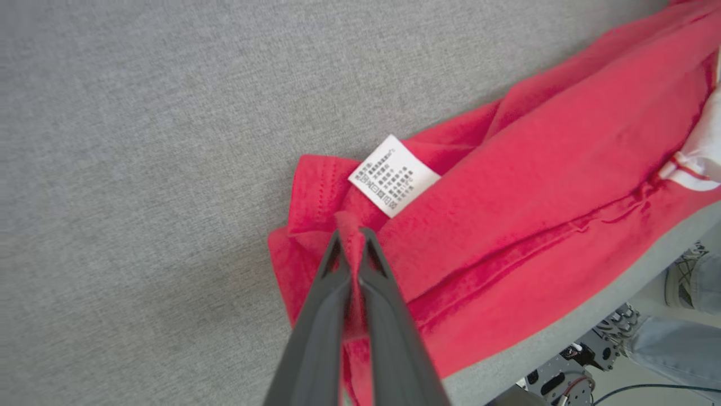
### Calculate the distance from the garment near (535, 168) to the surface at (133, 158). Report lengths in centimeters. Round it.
20 centimetres

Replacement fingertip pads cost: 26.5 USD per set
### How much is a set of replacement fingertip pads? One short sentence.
A set costs 26.5 USD.

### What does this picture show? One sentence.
It shows a dark two-fingered gripper pinching a piece of red fabric on a grey surface.

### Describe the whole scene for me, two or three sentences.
A red garment with a white label lies bunched up on a grey fabric-like surface, and dark gripper fingers at the bottom are pinching part of it. In the lower right, past the edge of the surface, there are some metal mechanical parts, a dark cable and what looks like a person's light blue jeans and shoe.

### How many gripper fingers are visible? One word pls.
Two

